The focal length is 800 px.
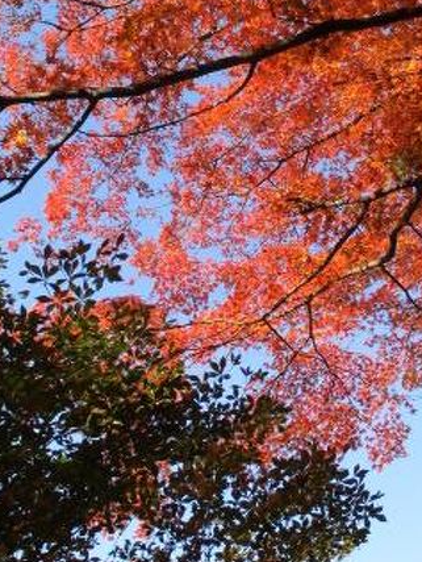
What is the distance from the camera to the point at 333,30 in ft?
21.6

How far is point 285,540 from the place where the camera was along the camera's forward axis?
197 inches

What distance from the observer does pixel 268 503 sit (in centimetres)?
497

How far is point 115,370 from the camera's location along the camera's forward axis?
4.45m

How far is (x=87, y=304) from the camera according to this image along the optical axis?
455 centimetres

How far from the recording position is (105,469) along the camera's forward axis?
4396 mm

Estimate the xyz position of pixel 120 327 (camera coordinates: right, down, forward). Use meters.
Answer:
(-0.51, 0.26, 4.63)

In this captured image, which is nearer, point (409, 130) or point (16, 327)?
point (16, 327)

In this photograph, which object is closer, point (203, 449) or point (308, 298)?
point (203, 449)

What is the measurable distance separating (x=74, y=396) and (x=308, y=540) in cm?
179

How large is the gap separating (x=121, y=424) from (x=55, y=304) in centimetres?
76

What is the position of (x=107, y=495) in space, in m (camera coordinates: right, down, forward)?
(-0.55, 1.14, 4.43)

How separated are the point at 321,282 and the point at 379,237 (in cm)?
77

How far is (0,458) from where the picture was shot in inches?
162

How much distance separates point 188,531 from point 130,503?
1.45ft

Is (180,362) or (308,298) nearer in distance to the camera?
(180,362)

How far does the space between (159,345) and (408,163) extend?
391 centimetres

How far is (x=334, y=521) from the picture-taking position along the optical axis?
5104 millimetres

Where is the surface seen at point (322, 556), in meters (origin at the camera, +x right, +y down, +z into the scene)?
(0.71, 1.71, 5.08)

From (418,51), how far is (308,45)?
1.56 m

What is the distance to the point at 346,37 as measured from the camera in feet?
23.4
